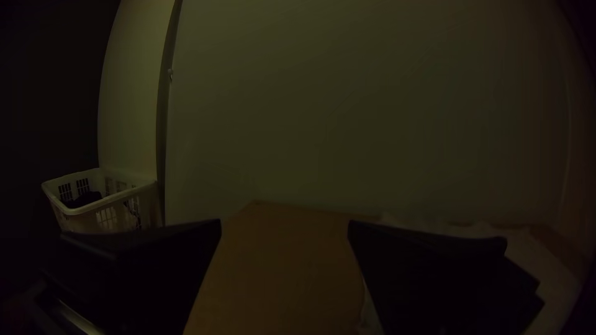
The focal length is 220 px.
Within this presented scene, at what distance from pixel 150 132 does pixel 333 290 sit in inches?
31.17

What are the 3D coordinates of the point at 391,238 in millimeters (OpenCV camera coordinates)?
(38, 25, 67)

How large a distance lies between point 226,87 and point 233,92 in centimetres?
3.1

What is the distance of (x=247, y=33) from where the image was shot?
55.4 centimetres

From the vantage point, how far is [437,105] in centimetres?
46.4

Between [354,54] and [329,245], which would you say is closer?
[329,245]

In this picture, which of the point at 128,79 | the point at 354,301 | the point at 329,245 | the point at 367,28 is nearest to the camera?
the point at 354,301

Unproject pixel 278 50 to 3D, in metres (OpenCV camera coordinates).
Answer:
(-0.017, -0.341, 0.544)

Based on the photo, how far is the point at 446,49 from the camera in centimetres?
41.6

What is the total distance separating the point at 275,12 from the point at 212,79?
29.2 centimetres

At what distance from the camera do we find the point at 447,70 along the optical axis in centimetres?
43.3

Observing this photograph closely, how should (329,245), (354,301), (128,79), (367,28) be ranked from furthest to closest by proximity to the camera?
(128,79), (367,28), (329,245), (354,301)

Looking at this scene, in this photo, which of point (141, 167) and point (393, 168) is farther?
point (141, 167)

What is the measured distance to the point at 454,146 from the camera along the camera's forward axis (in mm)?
472

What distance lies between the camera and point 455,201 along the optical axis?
0.493m

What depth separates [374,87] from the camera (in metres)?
0.503

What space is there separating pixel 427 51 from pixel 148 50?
98.9cm

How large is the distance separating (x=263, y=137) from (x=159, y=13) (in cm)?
72.9

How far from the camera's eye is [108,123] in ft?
2.504

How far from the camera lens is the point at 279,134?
58.8 cm

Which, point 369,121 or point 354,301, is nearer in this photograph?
point 354,301

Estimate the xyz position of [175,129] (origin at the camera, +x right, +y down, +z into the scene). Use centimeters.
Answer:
(-37.9, -14.0, 67.0)

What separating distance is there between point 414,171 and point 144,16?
1206 mm
